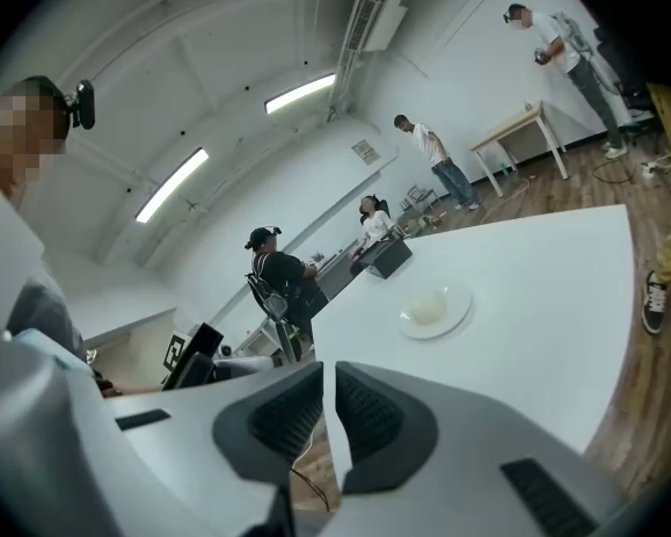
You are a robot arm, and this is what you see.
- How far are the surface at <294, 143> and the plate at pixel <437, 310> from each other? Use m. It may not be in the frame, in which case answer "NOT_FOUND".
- roughly 3.84m
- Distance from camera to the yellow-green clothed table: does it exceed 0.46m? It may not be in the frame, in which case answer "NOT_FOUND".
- NOT_FOUND
